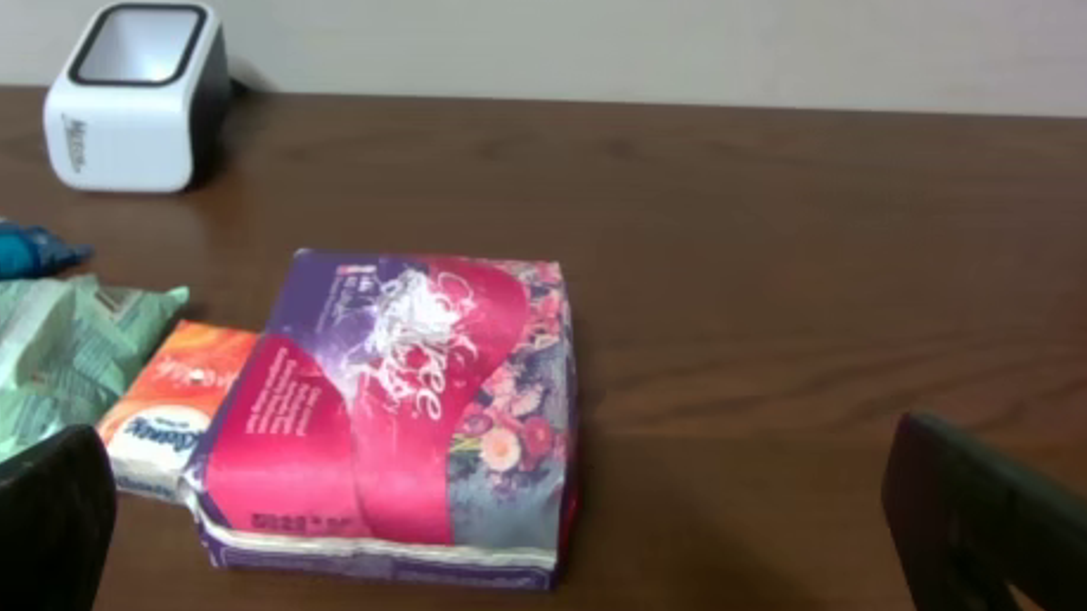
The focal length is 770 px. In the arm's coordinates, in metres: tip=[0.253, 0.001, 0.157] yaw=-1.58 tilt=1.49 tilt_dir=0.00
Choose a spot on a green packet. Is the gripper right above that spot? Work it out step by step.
Green packet: at (48, 372)
Going straight down, the gripper lands: below the image
Gap right in the image ≈ -0.165 m
Gap up in the image ≈ 0.153 m
Image right, in the arm's axes = (cos(yaw), sin(yaw)) = (cos(-1.58), sin(-1.58)) = (-0.009, -1.000)
Image up, in the arm's axes = (-sin(yaw), cos(yaw)) = (1.000, -0.009)
Move = gap right * image right + gap up * image up = -0.165 * (-0.009, -1.000) + 0.153 * (1.000, -0.009) = (0.154, 0.164) m
New position = tip + move = (0.253, 0.001) + (0.154, 0.164) = (0.407, 0.165) m
Distance to move = sqrt(0.154^2 + 0.164^2) = 0.225 m
Lined up (within 0.02 m)? 0.225 >= 0.02, so no
